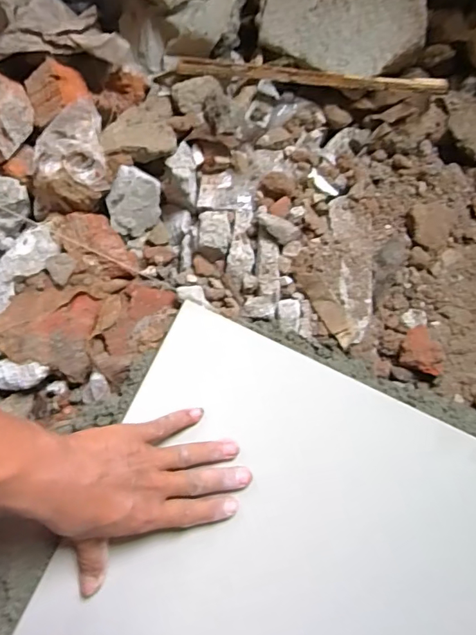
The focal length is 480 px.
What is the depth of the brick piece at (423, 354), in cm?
46.5
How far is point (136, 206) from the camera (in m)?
0.49
